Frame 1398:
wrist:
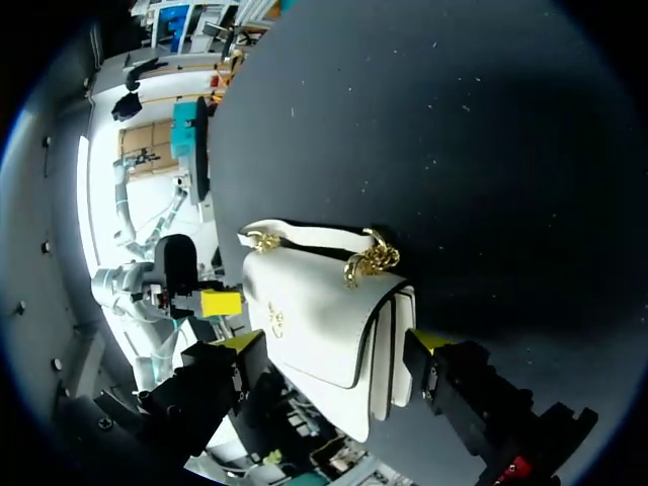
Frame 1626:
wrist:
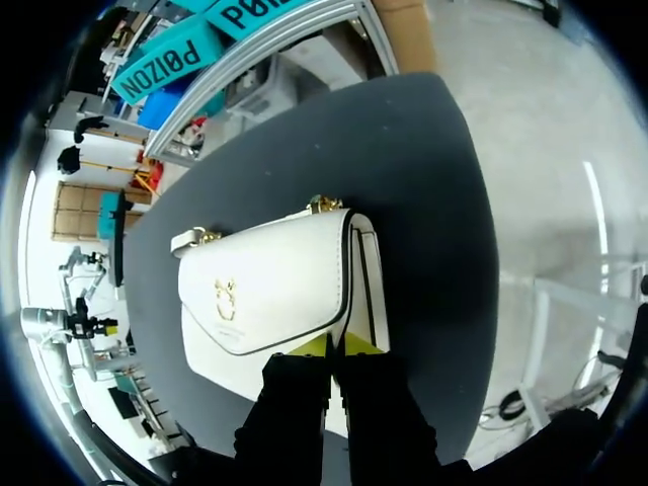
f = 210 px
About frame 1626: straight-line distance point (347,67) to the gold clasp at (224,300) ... 104.7 centimetres
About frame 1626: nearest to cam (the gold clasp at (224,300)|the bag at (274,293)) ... the bag
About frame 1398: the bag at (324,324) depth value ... 11.3 centimetres
